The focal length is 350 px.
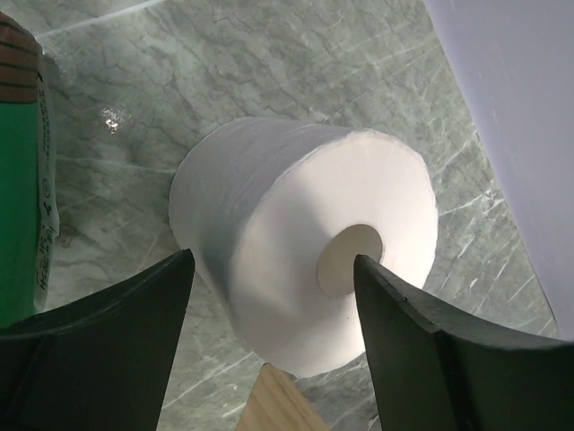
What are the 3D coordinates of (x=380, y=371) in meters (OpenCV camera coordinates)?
(0.029, 0.047, 0.106)

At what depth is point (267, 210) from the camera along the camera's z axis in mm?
124

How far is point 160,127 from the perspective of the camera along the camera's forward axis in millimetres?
192

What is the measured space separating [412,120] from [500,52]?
0.08m

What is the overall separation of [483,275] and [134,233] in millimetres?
397

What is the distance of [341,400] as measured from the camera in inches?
13.77

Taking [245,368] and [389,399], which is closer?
[389,399]

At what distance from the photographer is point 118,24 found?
0.17m

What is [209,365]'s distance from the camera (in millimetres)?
256

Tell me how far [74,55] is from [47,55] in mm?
11

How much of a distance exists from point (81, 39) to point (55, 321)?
147 millimetres

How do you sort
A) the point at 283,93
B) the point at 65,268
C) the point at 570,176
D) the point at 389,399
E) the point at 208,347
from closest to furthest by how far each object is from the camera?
the point at 389,399 → the point at 65,268 → the point at 283,93 → the point at 208,347 → the point at 570,176

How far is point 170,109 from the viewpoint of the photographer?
193 mm

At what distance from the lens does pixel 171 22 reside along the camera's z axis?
181 mm

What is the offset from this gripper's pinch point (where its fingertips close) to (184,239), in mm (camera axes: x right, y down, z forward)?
(-48, -6, 36)

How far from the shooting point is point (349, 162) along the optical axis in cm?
13.5

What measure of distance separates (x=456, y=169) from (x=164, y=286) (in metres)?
0.31

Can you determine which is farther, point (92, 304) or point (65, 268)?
point (65, 268)

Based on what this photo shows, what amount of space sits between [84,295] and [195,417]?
13.3 cm

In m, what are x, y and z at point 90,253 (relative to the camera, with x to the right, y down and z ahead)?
(-0.108, 0.020, 0.193)

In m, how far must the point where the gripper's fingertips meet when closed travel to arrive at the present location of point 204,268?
0.03

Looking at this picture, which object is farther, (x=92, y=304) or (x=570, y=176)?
(x=570, y=176)

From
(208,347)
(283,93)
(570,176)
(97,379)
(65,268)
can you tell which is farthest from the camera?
(570,176)

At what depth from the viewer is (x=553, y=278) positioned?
491 mm

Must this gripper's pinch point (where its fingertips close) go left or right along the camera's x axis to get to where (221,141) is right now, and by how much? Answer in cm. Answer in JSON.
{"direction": "left", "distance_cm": 2.7}

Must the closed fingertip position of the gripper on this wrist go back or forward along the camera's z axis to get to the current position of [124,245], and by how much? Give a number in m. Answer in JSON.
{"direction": "forward", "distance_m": 0.052}

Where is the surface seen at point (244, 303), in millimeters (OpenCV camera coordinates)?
(-15, 32, 130)
